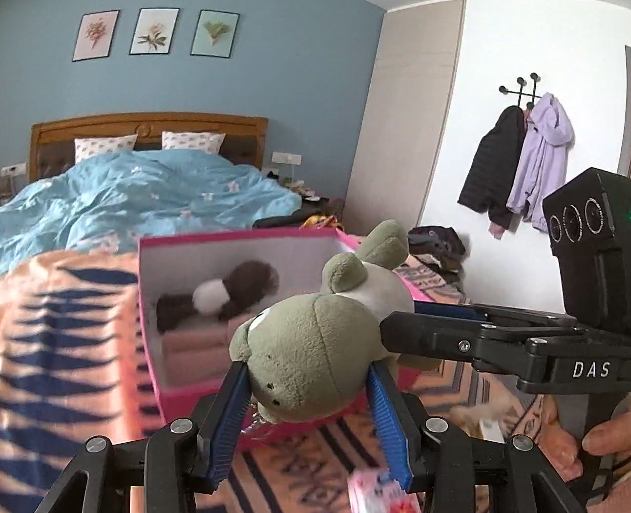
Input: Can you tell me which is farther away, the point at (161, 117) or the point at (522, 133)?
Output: The point at (161, 117)
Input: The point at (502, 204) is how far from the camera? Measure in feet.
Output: 4.3 ft
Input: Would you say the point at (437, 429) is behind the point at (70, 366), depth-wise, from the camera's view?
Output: No
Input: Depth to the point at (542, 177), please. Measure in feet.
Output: 3.6 ft
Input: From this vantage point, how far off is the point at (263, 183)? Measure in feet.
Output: 5.4 ft
